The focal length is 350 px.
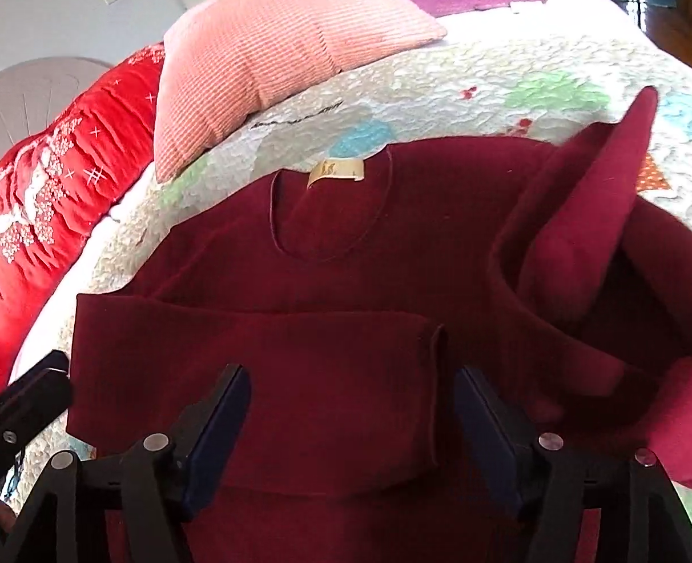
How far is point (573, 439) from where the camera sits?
102 millimetres

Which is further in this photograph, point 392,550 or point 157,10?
point 157,10

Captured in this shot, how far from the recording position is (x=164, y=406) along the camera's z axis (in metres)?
0.19

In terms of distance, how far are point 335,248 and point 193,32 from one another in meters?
0.37

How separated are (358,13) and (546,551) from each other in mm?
432

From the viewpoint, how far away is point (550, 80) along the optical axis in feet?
0.72

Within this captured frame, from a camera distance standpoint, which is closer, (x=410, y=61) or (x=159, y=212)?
(x=410, y=61)

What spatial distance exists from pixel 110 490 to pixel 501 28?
1.584 feet

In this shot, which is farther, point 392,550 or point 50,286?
point 50,286

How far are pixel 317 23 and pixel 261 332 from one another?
33.5 cm

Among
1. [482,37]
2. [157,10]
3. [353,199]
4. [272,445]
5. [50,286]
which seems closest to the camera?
[272,445]

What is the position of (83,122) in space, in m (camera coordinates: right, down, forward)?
(-0.456, -0.276, 0.438)

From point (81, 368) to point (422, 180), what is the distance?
290mm

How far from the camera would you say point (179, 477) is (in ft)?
0.21

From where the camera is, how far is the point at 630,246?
116mm

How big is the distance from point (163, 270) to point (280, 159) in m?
0.14

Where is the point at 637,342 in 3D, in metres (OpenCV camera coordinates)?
(0.117, 0.025, 0.104)

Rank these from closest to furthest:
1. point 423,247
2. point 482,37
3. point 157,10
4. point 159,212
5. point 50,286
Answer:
point 423,247 → point 482,37 → point 159,212 → point 50,286 → point 157,10

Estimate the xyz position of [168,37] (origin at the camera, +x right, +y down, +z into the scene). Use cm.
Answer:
(-27.6, -38.0, 40.0)

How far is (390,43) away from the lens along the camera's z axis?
33.0 cm

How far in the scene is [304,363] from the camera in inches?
6.65

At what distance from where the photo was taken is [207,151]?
0.40m

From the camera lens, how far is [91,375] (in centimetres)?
21.3
